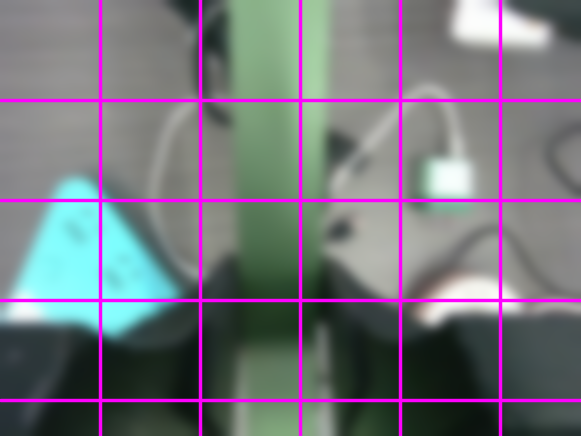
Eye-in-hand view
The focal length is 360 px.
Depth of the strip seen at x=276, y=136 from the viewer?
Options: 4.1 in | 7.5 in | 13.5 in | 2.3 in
4.1 in
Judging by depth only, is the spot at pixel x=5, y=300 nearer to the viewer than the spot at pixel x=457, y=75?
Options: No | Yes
Yes
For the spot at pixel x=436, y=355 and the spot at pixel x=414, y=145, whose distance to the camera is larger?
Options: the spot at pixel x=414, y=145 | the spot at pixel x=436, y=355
the spot at pixel x=414, y=145
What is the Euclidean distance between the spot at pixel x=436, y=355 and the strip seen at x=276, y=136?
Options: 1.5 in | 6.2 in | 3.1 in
3.1 in
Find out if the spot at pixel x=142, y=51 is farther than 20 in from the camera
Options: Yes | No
No
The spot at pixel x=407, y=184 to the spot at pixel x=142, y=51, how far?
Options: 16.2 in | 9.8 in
9.8 in
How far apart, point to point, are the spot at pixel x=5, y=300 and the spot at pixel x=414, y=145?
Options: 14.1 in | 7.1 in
14.1 in
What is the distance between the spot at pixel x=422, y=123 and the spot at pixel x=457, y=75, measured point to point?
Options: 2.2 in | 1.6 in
2.2 in
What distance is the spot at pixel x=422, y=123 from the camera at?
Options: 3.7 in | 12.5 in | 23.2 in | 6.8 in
12.5 in
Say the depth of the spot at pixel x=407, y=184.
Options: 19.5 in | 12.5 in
12.5 in
